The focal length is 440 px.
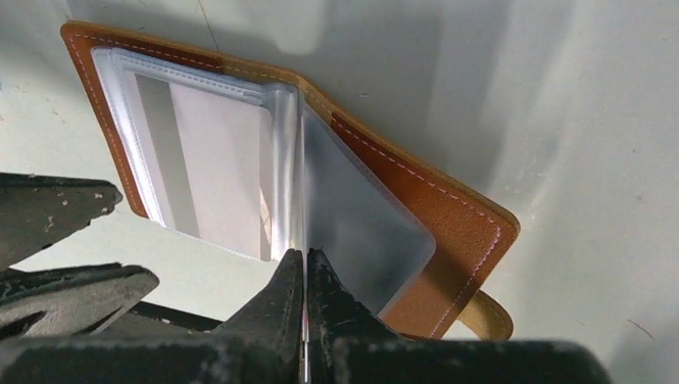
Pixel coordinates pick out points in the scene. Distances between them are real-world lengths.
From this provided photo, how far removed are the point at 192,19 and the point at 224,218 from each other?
0.082 meters

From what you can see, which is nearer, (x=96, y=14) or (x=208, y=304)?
(x=96, y=14)

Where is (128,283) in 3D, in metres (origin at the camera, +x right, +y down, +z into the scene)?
(-0.070, 0.030, 0.139)

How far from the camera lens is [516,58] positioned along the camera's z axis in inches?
4.55

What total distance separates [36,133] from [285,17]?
153mm

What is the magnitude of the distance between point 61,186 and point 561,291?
0.191m

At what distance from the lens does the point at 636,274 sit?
15.3 cm

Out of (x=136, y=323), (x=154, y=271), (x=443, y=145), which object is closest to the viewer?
(x=443, y=145)

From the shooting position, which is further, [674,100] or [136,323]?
[136,323]

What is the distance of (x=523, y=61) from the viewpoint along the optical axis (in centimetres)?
11.5

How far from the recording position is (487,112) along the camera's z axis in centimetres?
12.8

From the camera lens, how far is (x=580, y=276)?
0.161m

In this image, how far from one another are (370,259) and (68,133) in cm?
15.1

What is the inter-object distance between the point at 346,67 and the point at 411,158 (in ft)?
0.113

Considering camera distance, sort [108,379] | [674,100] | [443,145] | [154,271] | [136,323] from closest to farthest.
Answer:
[108,379]
[674,100]
[443,145]
[154,271]
[136,323]

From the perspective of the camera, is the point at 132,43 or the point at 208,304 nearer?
the point at 132,43

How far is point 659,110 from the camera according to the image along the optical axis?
0.375 feet

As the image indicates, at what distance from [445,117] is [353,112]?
0.092ft

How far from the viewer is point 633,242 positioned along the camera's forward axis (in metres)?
0.144

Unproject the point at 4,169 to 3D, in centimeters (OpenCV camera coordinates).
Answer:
(-19.0, -1.3, 23.5)

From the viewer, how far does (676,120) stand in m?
0.115

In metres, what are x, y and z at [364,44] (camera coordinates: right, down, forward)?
(0.007, -0.041, 0.125)

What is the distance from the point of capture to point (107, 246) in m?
0.263
